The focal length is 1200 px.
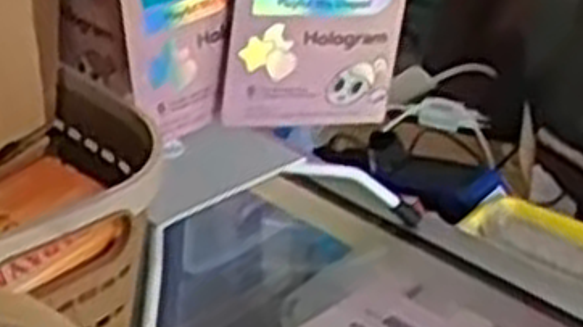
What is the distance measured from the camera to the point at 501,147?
4.115ft

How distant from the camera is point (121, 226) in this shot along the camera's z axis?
44.0 centimetres

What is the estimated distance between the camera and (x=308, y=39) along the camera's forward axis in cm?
50.2

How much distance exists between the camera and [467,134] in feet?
4.224

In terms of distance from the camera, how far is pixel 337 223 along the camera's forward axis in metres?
0.645

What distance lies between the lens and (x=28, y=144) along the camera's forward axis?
46.4 cm

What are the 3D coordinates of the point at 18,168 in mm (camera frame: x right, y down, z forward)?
(-106, 2, 460)

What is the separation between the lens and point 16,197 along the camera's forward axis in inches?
17.69

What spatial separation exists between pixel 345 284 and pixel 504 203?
279mm

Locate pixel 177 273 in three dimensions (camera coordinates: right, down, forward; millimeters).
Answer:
(-73, 70, 774)

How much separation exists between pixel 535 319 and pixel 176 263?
26.6 centimetres

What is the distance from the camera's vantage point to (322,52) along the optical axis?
50.6cm

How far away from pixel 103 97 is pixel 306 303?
12.44 inches

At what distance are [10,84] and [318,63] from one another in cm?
13.5

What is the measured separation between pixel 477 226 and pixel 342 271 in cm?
26.7

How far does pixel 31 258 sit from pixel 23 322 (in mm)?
43

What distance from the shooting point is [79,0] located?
491 millimetres

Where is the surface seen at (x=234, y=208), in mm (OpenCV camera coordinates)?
(-37, 29, 785)
